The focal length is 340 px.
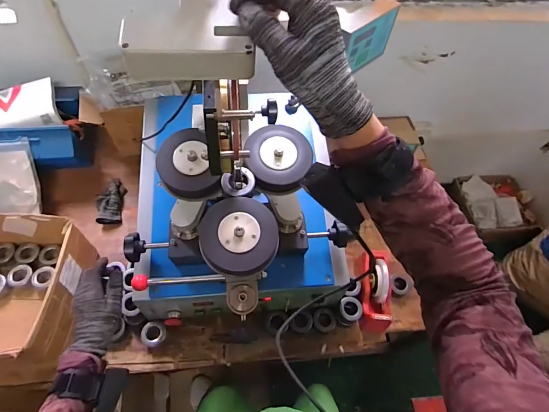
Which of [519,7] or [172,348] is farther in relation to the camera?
[519,7]

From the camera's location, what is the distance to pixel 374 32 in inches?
35.42

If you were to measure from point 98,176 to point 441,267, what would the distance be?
1111mm

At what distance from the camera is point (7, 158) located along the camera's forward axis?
3.010 feet

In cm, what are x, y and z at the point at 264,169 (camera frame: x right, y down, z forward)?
(-1.9, -6.8, 63.5)

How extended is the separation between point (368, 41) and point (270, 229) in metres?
0.64

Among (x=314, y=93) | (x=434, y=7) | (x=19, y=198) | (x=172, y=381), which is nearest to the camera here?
(x=314, y=93)

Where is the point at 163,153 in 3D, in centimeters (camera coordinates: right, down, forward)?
(-20.5, -9.6, 61.7)

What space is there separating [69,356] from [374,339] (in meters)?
0.70

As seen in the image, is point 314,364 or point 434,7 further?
point 314,364

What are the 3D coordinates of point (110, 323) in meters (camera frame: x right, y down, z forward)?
(-0.258, 0.184, 0.524)

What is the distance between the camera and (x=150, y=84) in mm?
999

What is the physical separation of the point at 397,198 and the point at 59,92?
1047 millimetres

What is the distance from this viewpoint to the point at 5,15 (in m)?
0.90

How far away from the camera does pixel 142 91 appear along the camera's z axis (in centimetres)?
99.5

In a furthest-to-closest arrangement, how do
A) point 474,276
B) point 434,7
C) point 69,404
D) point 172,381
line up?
point 172,381, point 434,7, point 69,404, point 474,276

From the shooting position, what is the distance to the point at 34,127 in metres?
0.93

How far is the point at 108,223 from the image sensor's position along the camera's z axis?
39.06 inches

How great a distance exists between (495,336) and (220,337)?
0.70 meters

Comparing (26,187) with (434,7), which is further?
(434,7)

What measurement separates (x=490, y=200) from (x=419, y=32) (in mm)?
960

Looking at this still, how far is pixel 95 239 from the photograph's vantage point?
99.8 cm

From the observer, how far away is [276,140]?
65.5cm
